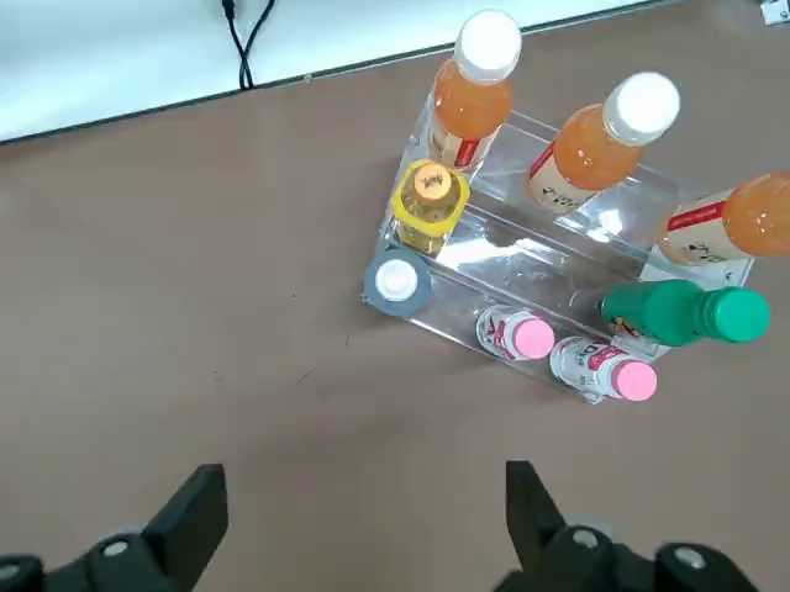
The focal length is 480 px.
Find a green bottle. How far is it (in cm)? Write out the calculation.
Location: (670, 311)
Edges: (685, 280), (685, 343)
Apparent size = 343 - 280 = 63 px
True size ≈ 5.8 cm
Distance from the camera = focal length × true size / apparent size = 480 × 5.8 / 63 = 44.2 cm
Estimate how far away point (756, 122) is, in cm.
65.6
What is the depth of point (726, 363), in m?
0.656
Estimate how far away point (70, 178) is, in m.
0.696
